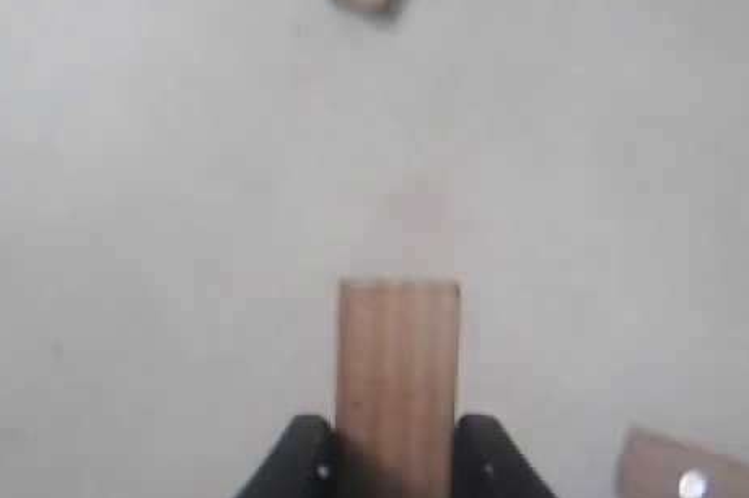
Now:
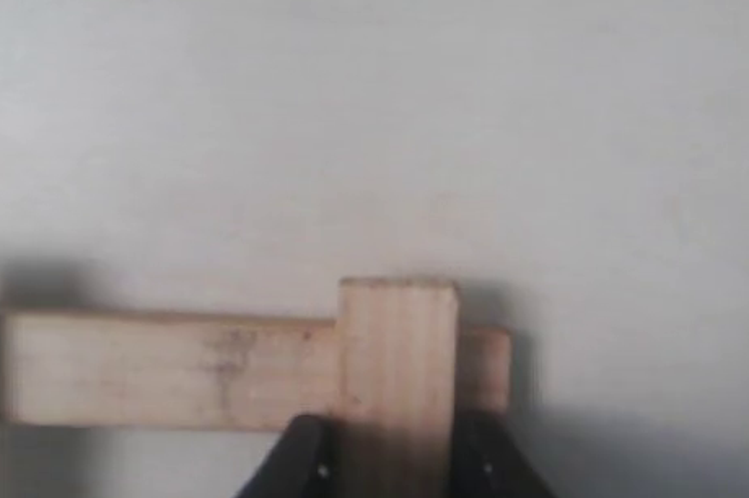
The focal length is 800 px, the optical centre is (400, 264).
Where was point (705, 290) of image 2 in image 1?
out of view
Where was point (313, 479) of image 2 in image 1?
on the gripper
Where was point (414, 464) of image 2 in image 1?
on the gripper
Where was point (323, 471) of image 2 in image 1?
on the gripper
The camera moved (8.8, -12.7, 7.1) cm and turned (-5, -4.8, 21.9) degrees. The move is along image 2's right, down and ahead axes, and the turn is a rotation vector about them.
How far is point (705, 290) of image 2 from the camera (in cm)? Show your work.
Same point in image 1: out of view, so can't triangulate
Estimated depth ≈ 12.2 cm
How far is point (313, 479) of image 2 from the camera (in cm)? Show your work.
Same point in image 1: it moves with the camera, so can't triangulate
Estimated depth ≈ 9.2 cm
